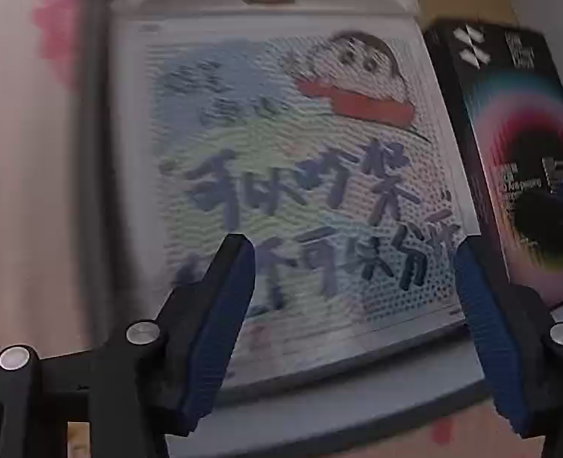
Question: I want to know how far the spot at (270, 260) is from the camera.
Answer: Approximately 202 millimeters

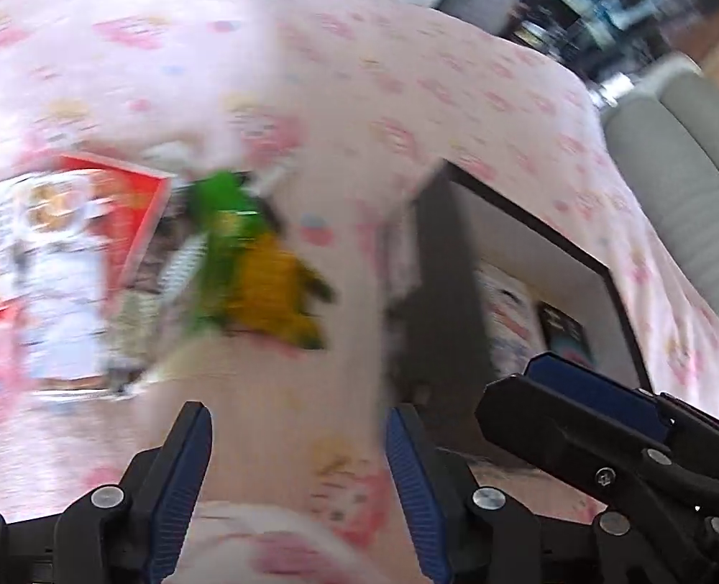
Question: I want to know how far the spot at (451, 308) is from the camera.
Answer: Approximately 336 millimeters

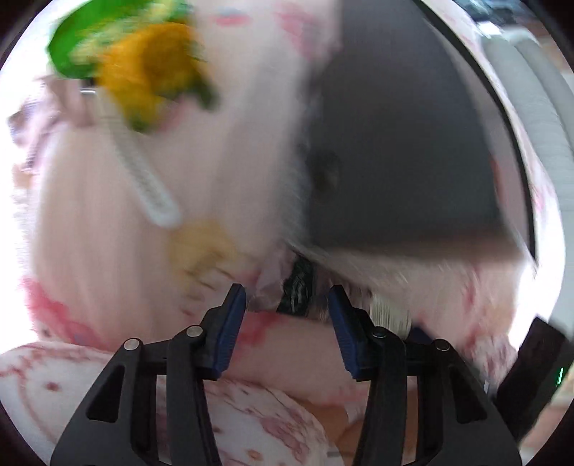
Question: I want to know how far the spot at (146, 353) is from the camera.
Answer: Approximately 64 millimeters

